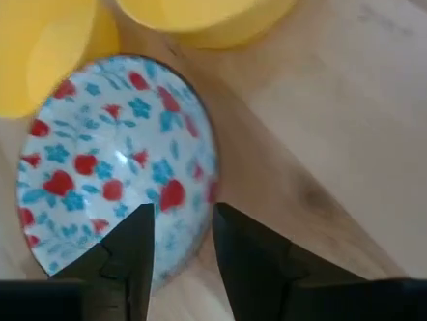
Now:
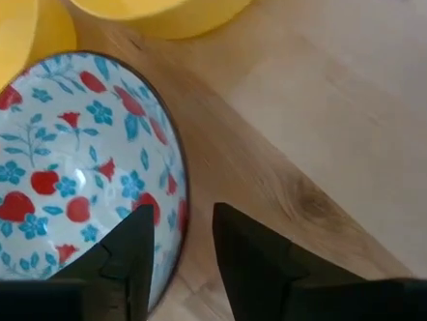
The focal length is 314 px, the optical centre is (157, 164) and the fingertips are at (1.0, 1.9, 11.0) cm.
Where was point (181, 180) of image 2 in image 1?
[209, 168]
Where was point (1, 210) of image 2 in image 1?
[48, 184]
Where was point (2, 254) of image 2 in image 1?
[48, 221]
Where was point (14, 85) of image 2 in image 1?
[72, 79]
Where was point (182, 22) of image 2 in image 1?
[218, 36]
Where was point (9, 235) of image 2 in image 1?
[53, 206]
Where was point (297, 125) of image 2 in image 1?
[307, 130]
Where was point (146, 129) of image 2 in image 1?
[179, 124]
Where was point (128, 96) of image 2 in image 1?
[169, 95]
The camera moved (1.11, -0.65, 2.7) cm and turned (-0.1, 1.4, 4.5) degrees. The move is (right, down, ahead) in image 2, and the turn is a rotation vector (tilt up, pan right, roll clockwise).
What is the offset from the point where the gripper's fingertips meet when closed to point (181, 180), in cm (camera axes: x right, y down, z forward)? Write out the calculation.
Match in image 1: (209, 168)
Lens distortion: small
Without the rotation = (209, 168) rotated by (0.1, -1.4, -4.5) degrees = (201, 164)
Shift in x = 201 - 181 = 20 px
Pixels from centre = 201 - 157 = 44 px
Depth = (focal length × move right - pixels from centre × move ahead) / shift = (314 × 1.11 - 44 × 2.7) / 20 = (348.54 - 118.8) / 20 = 229.74 / 20 = 11.5 cm
Right of the camera = (x - centre x) × depth / focal length = (181 - 157) × 11.5 / 314 = 0.9 cm
Down from the camera = (y - centre y) × depth / focal length = (180 - 164) × 11.5 / 314 = 0.6 cm
From the fingertips = (right, down, depth) - fingertips = (0.9, 0.6, 11.5) - (1.0, 1.9, 11.0) = (-0.1, -1.3, 0.5) cm
Is that point where the fingertips would close? maybe
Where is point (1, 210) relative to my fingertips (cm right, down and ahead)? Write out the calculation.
Match in image 1: (48, 184)
Lens distortion: small
Without the rotation = (48, 184) rotated by (0.1, -1.4, -4.5) degrees = (41, 192)
Shift in x = 41 - 1 = 40 px
Pixels from centre = 41 - 157 = -116 px
Depth = (focal length × move right - pixels from centre × move ahead) / shift = (314 × 1.11 - (-116) × 2.7) / 40 = (348.54 - (-313.2)) / 40 = 661.74 / 40 = 16.5 cm
Right of the camera = (x - centre x) × depth / focal length = (1 - 157) × 16.5 / 314 = -8.2 cm
Down from the camera = (y - centre y) × depth / focal length = (210 - 164) × 16.5 / 314 = 2.4 cm
From the fingertips = (right, down, depth) - fingertips = (-8.2, 2.4, 16.5) - (1.0, 1.9, 11.0) = (-9.2, 0.5, 5.5) cm
Is that point where the fingertips would close? no
